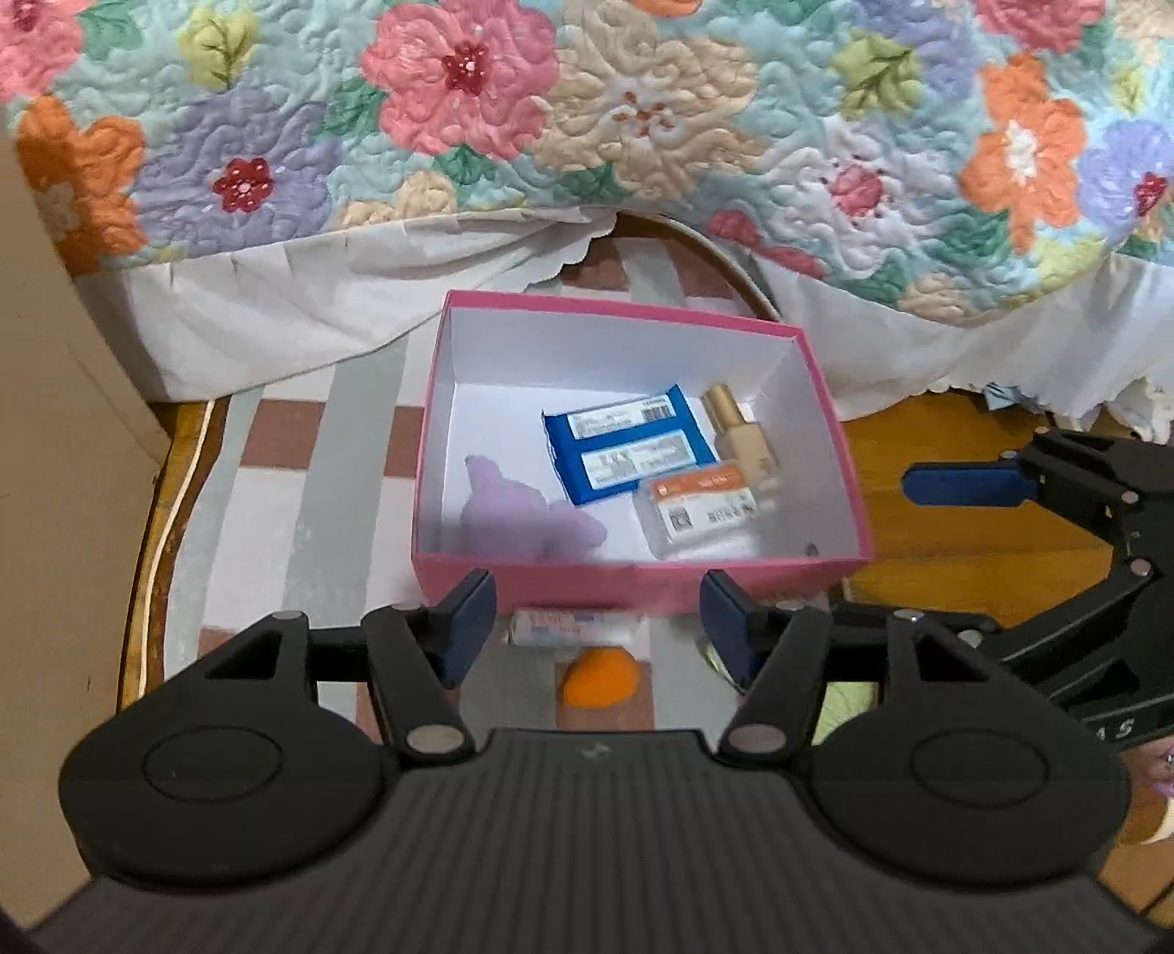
Query: Looking from the bottom of the picture upward, is the beige bottle at (743, 445) seen earlier than the orange egg-shaped sponge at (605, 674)?
Result: no
Query: Pulling a blind down over this picture from the top, which disappears first: the orange egg-shaped sponge or the blue packet at (605, 448)?
Result: the blue packet
